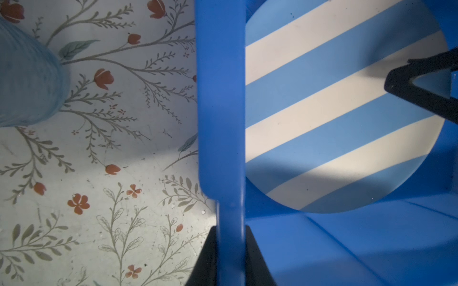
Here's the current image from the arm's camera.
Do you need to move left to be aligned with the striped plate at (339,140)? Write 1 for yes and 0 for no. 0
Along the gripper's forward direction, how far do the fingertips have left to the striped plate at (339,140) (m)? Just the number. 0.077
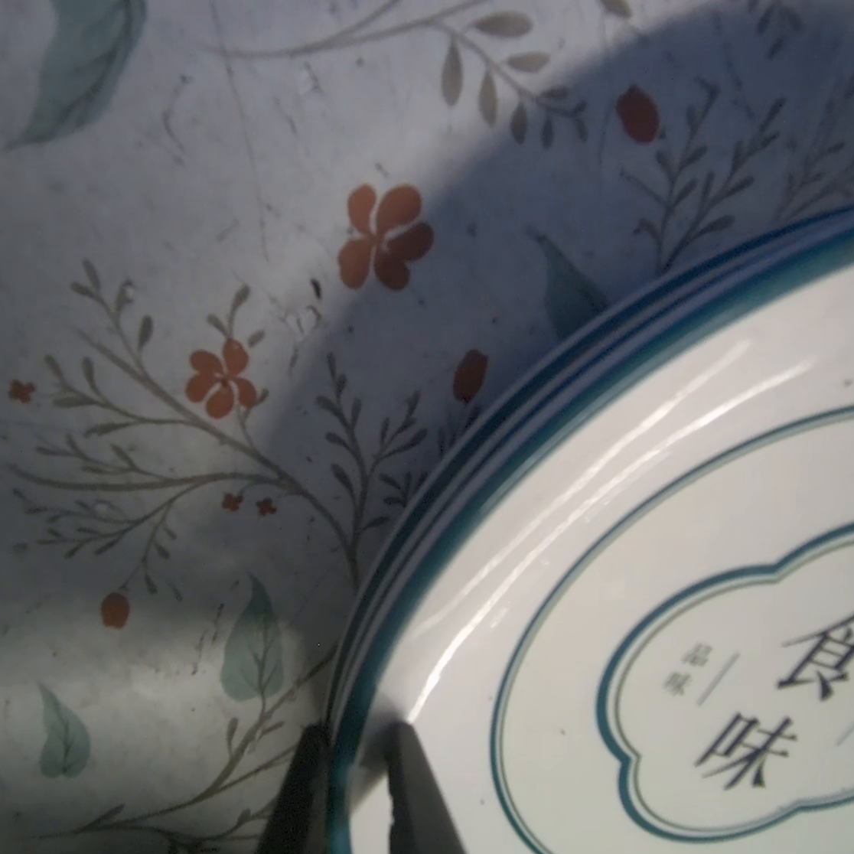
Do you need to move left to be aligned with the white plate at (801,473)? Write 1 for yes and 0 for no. 0
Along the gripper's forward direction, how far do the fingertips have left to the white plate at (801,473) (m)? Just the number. 0.024
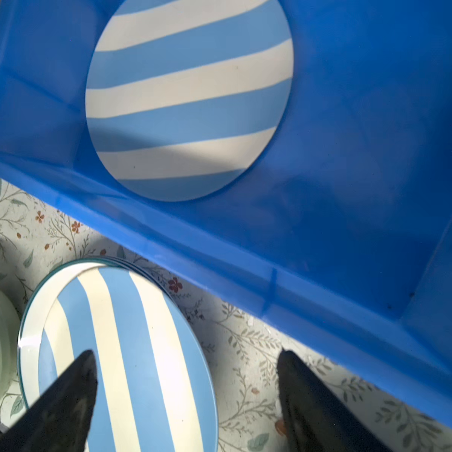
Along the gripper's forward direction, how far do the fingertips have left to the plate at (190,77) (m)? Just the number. 0.202
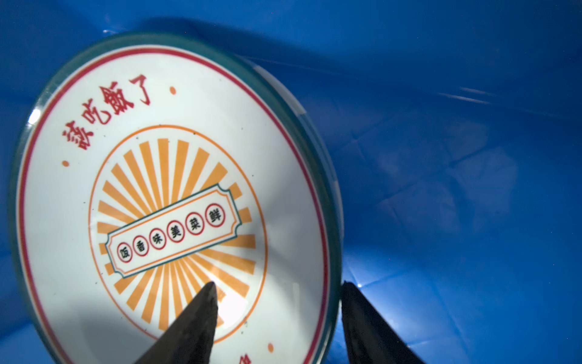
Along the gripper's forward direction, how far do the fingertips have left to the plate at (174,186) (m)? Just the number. 0.040
